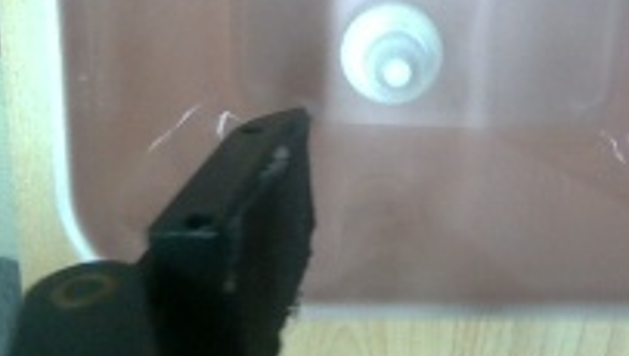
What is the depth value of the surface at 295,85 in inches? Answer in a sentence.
The surface at 295,85 is at a depth of 9.7 inches.
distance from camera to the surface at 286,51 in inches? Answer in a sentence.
Seen from the camera, the surface at 286,51 lies at a depth of 9.6 inches.
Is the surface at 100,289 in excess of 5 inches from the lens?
nope
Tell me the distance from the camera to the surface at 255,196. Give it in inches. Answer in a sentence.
As far as I can tell, the surface at 255,196 is 3.2 inches from the camera.
